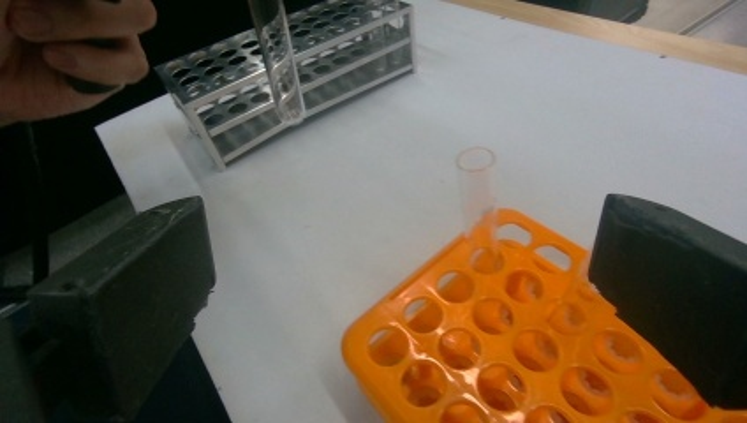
**Question:** How wide must the gripper open to fit around the test tube at x=476, y=159?
**Answer:** roughly 0.013 m

**Question:** Now find how far the silver metal rack at x=351, y=34 is from the test tube at x=476, y=159.
**Answer:** Estimated: 0.274 m.

